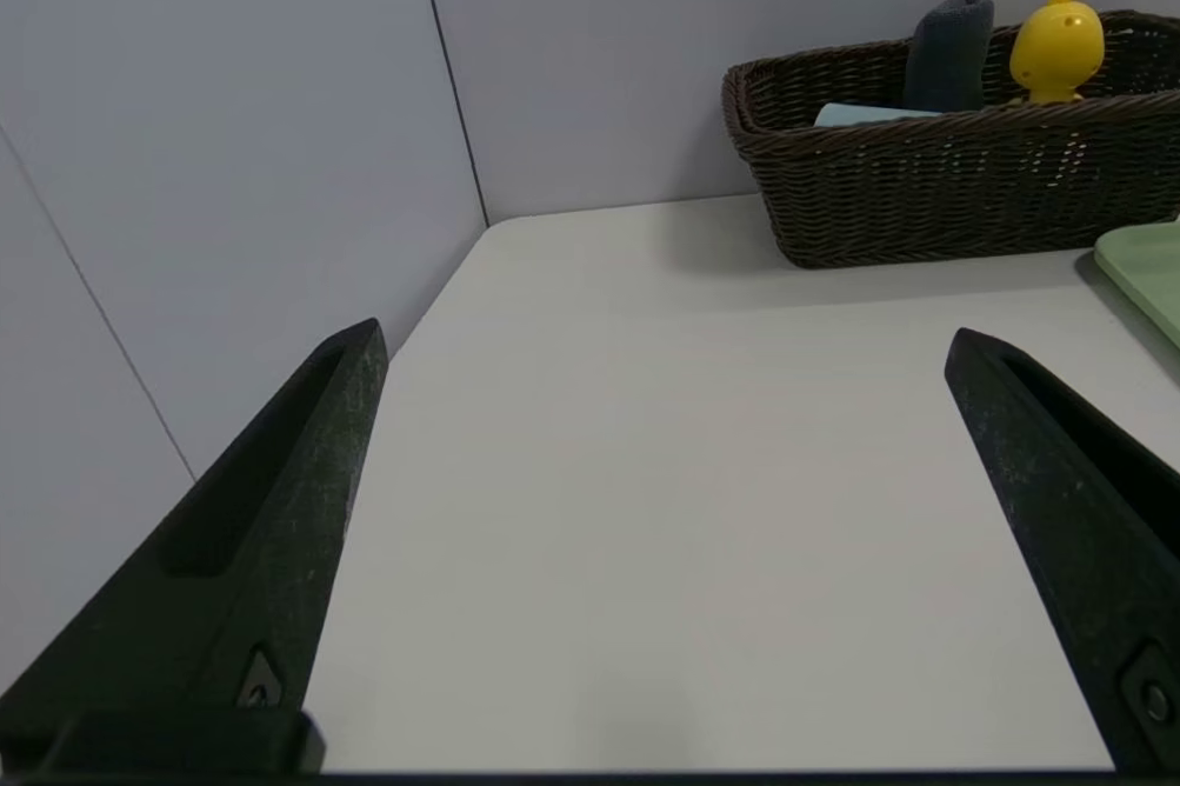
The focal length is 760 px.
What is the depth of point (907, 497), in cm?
30.7
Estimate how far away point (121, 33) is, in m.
0.302
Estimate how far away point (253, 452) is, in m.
0.088
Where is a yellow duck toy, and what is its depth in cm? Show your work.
Location: (1059, 42)
Opposite edges: (1021, 29), (1093, 74)
Size in pixels = √((1093 − 1021)² + (74 − 29)²) = 85 px
Actual size ≈ 5.1 cm
Distance from the camera = focal length × actual size / size in pixels = 760 × 5.1 / 85 = 45.6 cm
